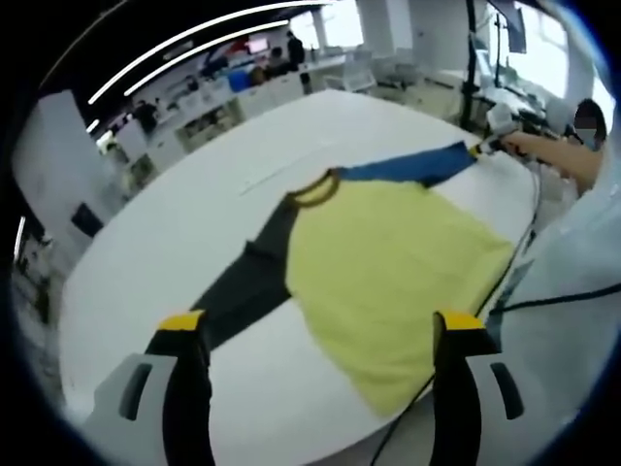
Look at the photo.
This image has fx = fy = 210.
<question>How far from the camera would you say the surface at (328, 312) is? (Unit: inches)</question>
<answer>11 inches</answer>
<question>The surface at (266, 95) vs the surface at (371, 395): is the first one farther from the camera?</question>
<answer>yep</answer>
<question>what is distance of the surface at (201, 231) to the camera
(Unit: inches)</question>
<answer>18 inches</answer>
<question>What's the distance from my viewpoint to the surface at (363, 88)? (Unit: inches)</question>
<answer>77 inches</answer>
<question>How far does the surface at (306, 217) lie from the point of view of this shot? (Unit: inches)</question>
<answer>16 inches</answer>
